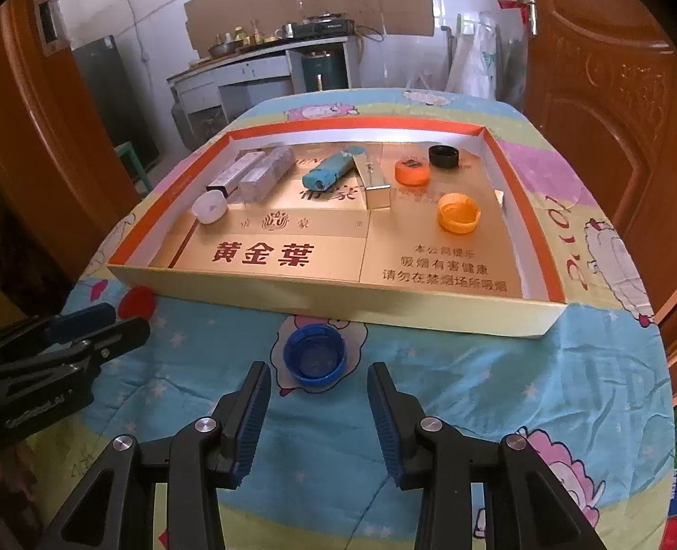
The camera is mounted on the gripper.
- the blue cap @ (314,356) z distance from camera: 0.136m
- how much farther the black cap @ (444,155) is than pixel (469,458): 0.187m
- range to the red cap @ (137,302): 0.170m
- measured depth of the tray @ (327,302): 0.142m
